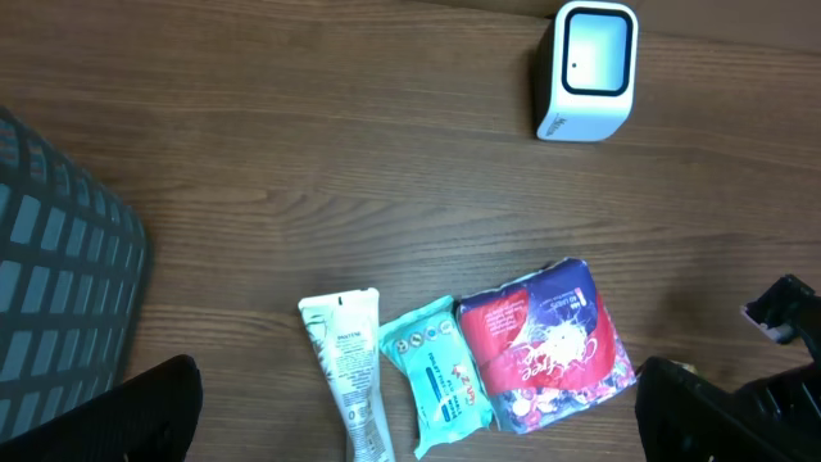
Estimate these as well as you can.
what's the side-to-side gap from the fingers to the teal packet
0.4 in right.
tcp to the grey plastic basket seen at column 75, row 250 along the approach axis, how far
6.9 in.
How far must the end effector move forward until its tips are level with the tube?
9.2 in.
How far in front of the end effector tip, along its axis, is the teal packet?
9.0 in.
Camera view: the grey plastic basket left or right of the gripper?
Left.
Left/right offset of the tube with respect to the end effector?
2.5 in left.
